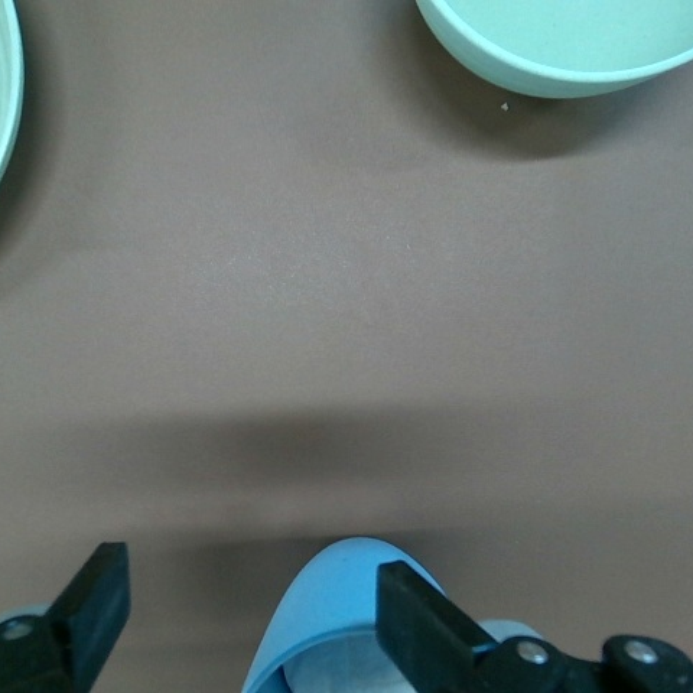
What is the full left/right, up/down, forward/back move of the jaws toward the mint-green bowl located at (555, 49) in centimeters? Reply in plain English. Looks like 11.6 centimeters right, 17.8 centimeters up and 7.4 centimeters forward.
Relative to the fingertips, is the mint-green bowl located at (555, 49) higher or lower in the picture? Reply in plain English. The mint-green bowl located at (555, 49) is higher in the picture.
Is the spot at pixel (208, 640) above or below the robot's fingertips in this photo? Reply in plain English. In the photo, the spot at pixel (208, 640) is below the robot's fingertips.
